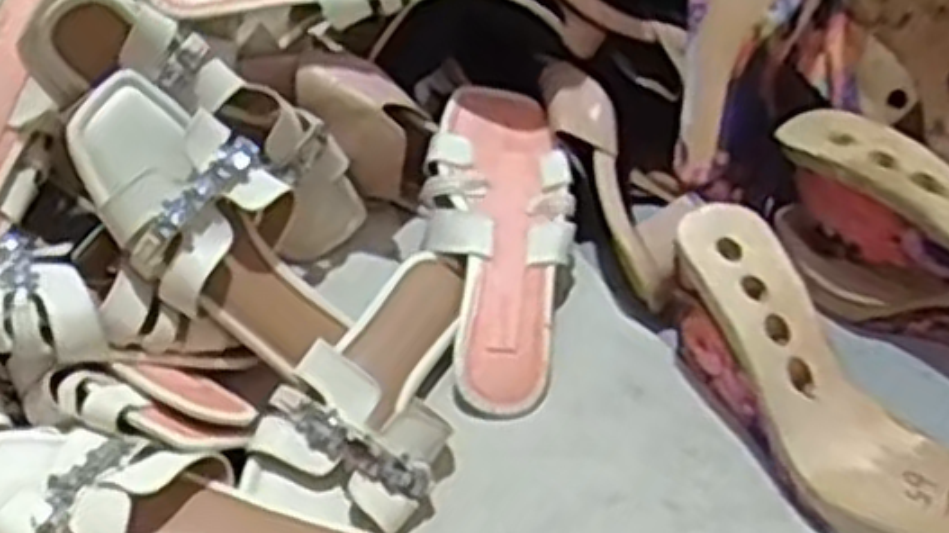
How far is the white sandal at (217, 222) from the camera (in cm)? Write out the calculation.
Endpoints: (103, 82), (336, 344)
Actual span ~ 20.9 cm
Span in the image = sqrt((336 - 103)**2 + (344 - 82)**2) = 351 px
Focal length ~ 1190 px
Distance = focal length * actual span / span in the image = 1190 * 20.9 / 351 = 70.9 cm
